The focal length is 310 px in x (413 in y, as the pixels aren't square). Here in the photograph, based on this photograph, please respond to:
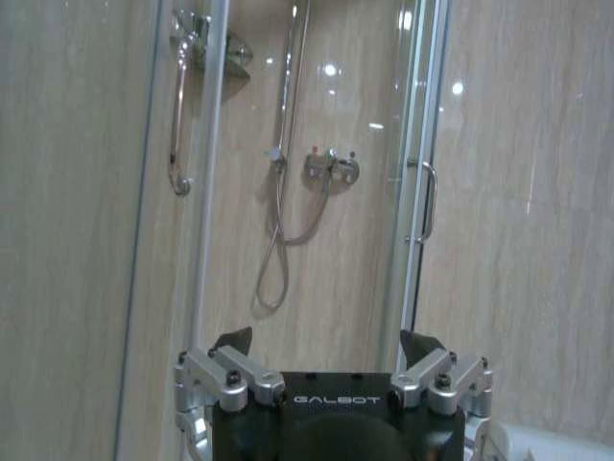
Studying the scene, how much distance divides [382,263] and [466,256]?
1.037ft

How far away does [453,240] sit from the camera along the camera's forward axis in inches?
46.78

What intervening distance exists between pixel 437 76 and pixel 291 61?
65.1 cm

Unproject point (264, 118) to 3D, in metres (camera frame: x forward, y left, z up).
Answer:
(1.244, 0.188, 0.332)

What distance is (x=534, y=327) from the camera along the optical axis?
3.803 ft

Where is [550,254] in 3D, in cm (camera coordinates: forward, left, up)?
(116.2, -88.5, -6.9)

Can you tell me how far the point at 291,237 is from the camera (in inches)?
48.35

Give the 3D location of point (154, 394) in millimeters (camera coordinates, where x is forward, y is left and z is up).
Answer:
(1176, 592, -463)

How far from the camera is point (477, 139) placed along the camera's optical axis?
118.7cm

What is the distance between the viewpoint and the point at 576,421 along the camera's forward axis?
3.740 ft

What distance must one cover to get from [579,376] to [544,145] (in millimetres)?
649

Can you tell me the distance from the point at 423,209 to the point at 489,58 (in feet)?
2.312

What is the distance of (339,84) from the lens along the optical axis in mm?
1231

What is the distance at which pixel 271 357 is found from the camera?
1223 mm

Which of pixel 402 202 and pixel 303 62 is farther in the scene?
pixel 303 62

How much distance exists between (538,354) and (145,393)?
1.438 meters

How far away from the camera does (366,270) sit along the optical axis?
1.208 meters

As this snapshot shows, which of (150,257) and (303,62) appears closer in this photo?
(150,257)

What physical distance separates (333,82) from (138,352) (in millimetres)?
1018

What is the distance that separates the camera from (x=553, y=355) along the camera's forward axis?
1.152 meters

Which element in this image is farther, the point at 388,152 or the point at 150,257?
the point at 388,152
